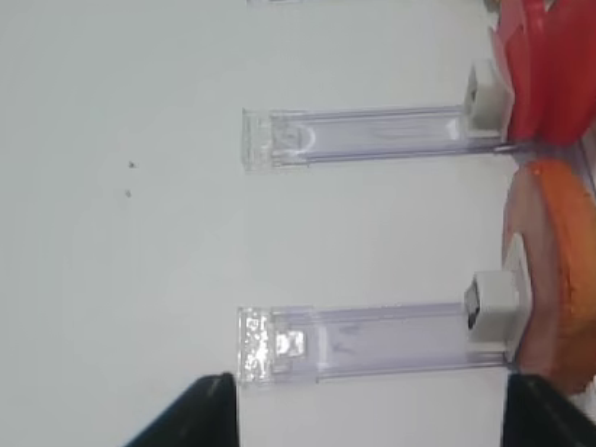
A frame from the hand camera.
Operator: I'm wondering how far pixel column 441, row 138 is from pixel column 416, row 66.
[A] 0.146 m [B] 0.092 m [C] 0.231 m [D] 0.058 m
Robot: [D] 0.058 m
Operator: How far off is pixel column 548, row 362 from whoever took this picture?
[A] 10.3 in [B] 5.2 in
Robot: [A] 10.3 in
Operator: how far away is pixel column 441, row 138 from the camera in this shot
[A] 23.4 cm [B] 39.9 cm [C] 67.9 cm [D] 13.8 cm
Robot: [B] 39.9 cm
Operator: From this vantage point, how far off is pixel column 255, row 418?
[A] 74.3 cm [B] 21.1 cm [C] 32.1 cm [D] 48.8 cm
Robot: [C] 32.1 cm
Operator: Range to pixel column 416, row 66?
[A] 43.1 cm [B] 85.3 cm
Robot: [A] 43.1 cm
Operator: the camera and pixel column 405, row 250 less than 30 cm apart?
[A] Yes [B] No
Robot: [B] No
